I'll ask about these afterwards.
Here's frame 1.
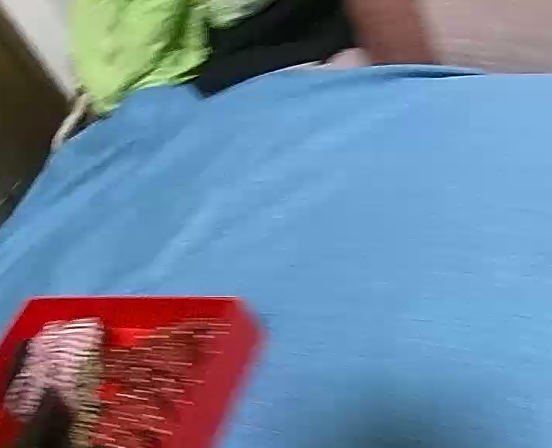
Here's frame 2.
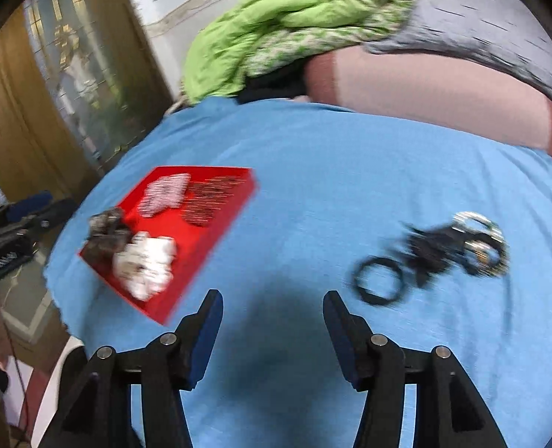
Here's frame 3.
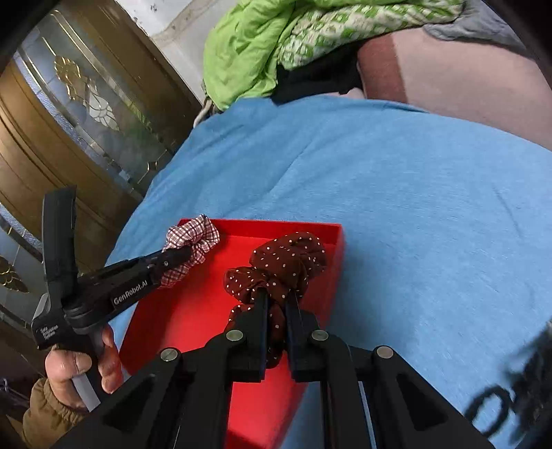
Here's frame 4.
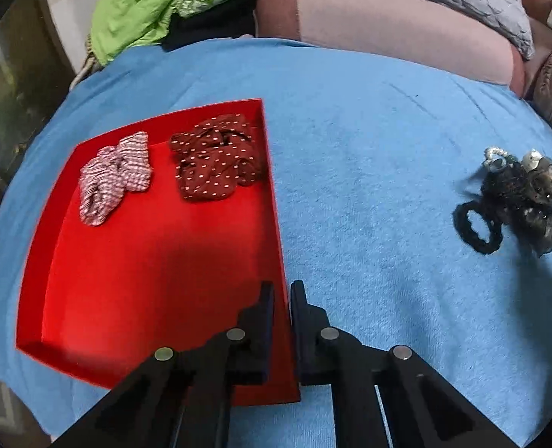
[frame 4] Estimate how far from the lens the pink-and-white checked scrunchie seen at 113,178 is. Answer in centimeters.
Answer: The camera is 16.5 centimetres from the pink-and-white checked scrunchie seen at 113,178.
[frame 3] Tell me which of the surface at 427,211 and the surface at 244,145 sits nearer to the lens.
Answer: That would be the surface at 427,211.
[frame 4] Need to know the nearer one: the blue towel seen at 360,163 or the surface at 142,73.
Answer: It's the blue towel seen at 360,163.
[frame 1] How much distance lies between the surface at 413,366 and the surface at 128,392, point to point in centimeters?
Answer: Just about 14.8 centimetres.
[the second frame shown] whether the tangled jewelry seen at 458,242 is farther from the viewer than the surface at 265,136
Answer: no
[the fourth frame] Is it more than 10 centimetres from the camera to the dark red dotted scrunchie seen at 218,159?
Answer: yes
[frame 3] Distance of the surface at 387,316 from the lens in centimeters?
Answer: Depth: 15.2 centimetres.
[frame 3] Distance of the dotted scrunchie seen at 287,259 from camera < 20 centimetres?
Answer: yes
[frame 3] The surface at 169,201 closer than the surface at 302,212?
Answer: no
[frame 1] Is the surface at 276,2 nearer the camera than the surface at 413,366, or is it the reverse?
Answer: The surface at 413,366 is closer to the camera.
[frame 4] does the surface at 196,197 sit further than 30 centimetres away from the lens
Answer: no
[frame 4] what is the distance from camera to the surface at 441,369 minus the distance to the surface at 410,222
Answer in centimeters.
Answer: About -6.1 centimetres.
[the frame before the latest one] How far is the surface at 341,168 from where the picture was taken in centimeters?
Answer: 26.7 centimetres, roughly.
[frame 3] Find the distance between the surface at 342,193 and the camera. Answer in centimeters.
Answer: That's 24.5 centimetres.
